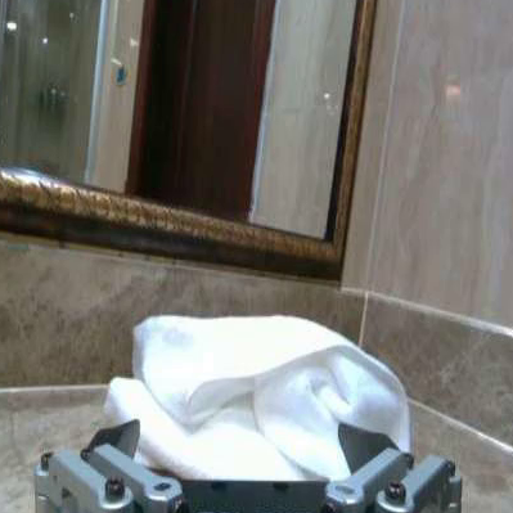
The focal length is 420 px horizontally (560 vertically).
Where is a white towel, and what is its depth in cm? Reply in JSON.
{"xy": [237, 399], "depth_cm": 35.8}
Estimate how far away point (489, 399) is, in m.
0.553
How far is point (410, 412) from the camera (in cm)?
59.1
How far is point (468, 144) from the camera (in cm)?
60.9
